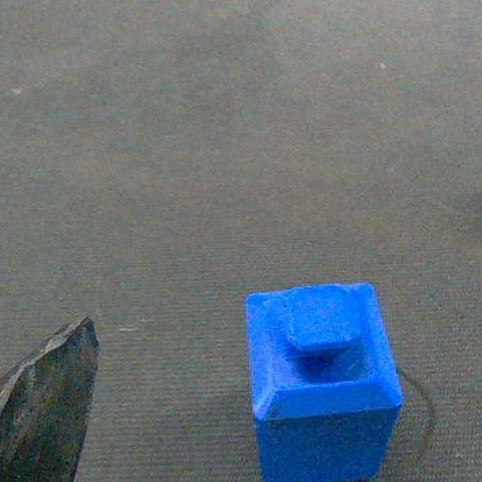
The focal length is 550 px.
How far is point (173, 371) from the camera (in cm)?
25.1
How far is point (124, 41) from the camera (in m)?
0.475
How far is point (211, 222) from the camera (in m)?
0.316
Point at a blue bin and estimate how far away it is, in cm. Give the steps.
Pixel: (326, 381)
Endpoints: (252, 392), (397, 377)
Size in pixels = sqrt((397 - 252)^2 + (392 - 377)^2) = 146 px
Real size ≈ 4.4 cm
Depth = focal length * real size / size in pixels = 550 * 4.4 / 146 = 16.6 cm
